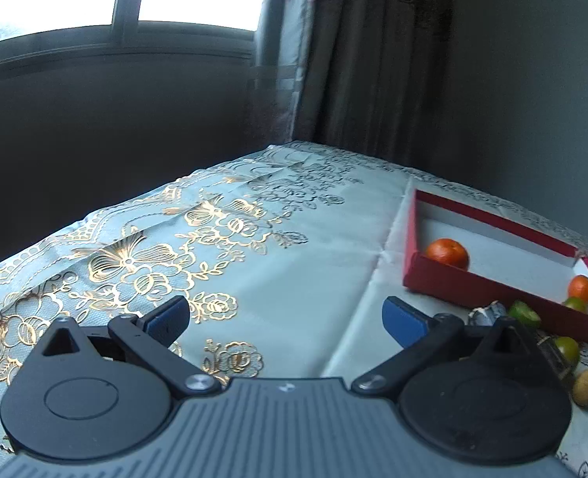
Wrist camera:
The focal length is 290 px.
camera-to-box @ [491, 289] minus camera-to-cut green fruit @ [524, 314]?

0.028 metres

Okay, how far behind the point at [313, 353] does the point at [332, 160] sit?

0.373 metres

I need to know which of the point at [275, 407] and the point at [261, 277] is farther from the camera.

The point at [261, 277]

Tell me the distance from the viewpoint to the point at [443, 210].

0.363 metres

